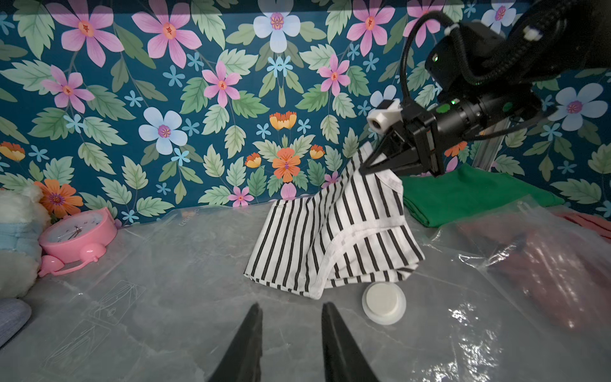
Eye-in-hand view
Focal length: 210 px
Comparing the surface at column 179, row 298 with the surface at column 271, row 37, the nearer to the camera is the surface at column 179, row 298.
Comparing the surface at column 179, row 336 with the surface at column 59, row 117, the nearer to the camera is the surface at column 179, row 336.
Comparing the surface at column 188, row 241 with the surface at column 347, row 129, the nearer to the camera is the surface at column 188, row 241.
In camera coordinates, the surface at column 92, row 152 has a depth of 412 mm.
